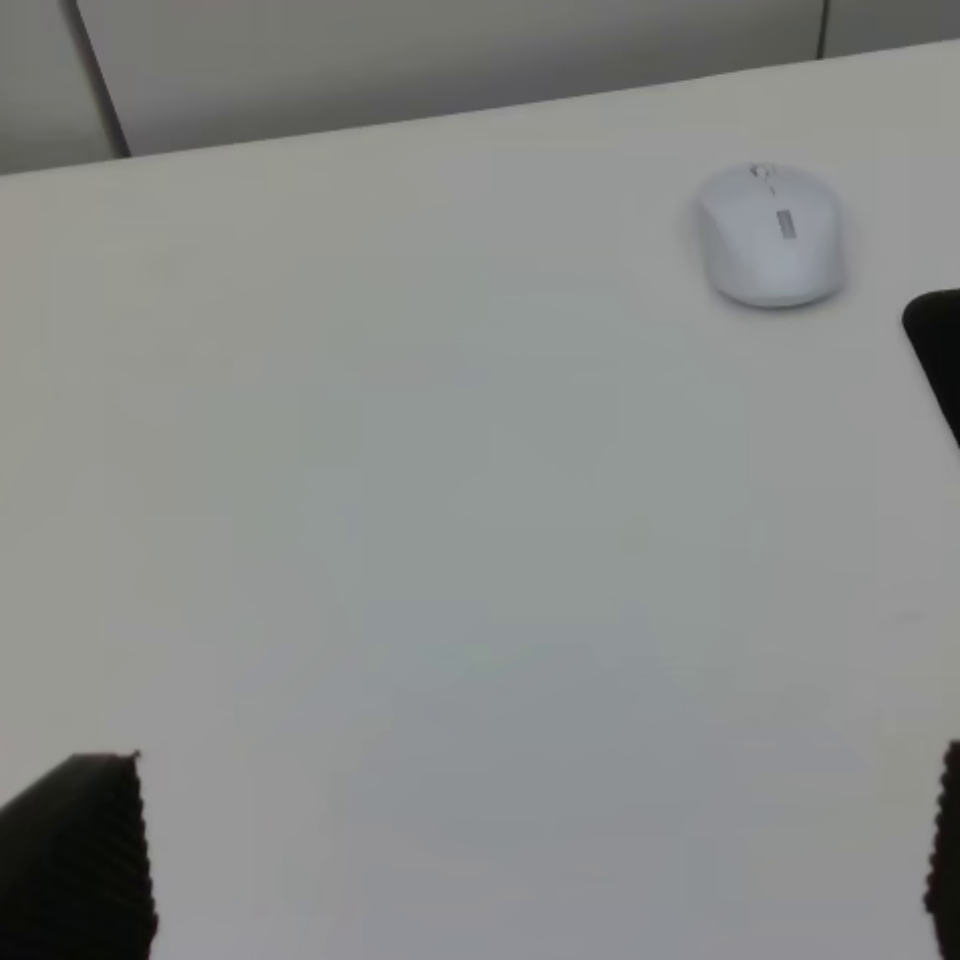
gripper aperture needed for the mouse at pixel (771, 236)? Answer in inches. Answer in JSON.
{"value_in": 2.3}
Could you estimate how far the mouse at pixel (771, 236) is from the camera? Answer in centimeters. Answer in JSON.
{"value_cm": 55.7}
